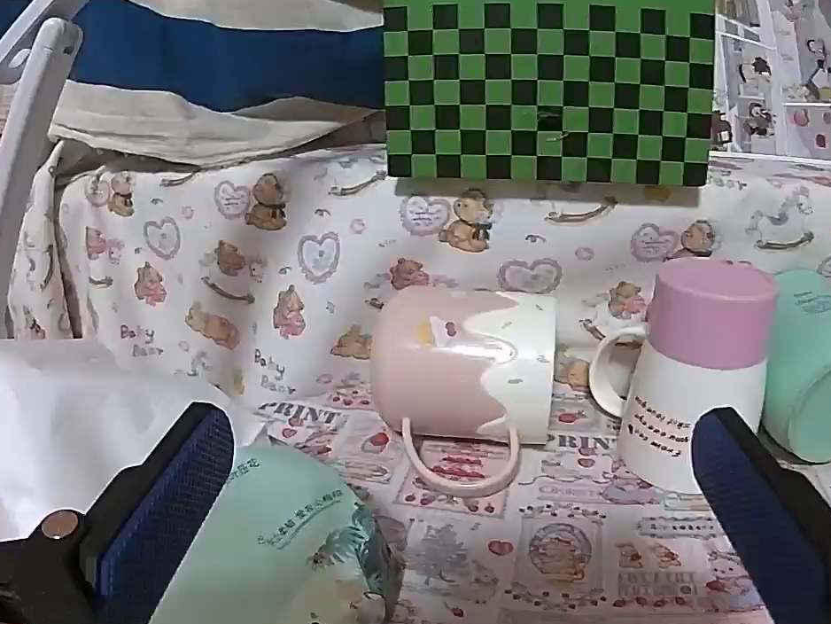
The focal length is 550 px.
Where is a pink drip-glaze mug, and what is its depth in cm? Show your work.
Pixel: (464, 375)
Endpoints: (372, 386), (549, 399)
Size in the image = √((549 - 372)² + (399 - 386)²) = 177 px
Real size ≈ 8.9 cm
Depth = focal length · real size / size in the image = 550 · 8.9 / 177 = 27.7 cm
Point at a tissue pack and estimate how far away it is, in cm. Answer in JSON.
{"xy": [275, 588], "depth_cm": 14.6}
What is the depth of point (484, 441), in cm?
29.2
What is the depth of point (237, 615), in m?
0.13
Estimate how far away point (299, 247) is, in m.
0.34
